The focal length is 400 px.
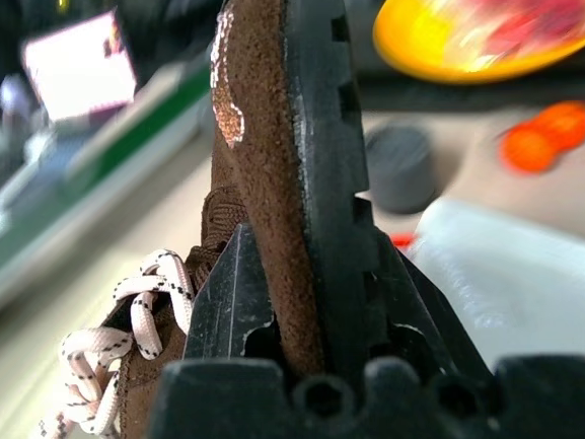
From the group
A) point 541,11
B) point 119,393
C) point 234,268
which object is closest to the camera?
point 234,268

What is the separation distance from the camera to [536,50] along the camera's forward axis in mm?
286

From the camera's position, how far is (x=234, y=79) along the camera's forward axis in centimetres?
6.6

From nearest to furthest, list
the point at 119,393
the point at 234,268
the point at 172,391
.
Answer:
1. the point at 172,391
2. the point at 234,268
3. the point at 119,393

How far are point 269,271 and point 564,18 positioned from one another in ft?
1.074

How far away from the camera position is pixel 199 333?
0.065m

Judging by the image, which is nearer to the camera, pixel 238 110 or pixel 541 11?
pixel 238 110

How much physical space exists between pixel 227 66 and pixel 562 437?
0.071m

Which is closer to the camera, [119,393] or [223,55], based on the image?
[223,55]

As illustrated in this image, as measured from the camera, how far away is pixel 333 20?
69mm

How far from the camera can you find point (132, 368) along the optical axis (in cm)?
9.9

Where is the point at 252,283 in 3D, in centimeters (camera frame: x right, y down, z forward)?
(-0.7, 1.1, 7.0)

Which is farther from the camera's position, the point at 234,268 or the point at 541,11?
the point at 541,11

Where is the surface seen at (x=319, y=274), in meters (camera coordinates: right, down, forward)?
(0.004, 0.008, 0.062)

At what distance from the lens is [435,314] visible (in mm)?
70

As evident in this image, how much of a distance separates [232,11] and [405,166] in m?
0.251

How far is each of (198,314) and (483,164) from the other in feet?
1.072

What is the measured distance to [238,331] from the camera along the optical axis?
2.44 inches

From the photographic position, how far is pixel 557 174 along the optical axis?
1.013ft

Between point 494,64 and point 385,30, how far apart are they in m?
0.104

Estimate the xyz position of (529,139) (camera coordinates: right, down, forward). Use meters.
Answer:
(0.181, -0.061, 0.310)

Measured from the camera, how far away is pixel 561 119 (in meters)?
0.313
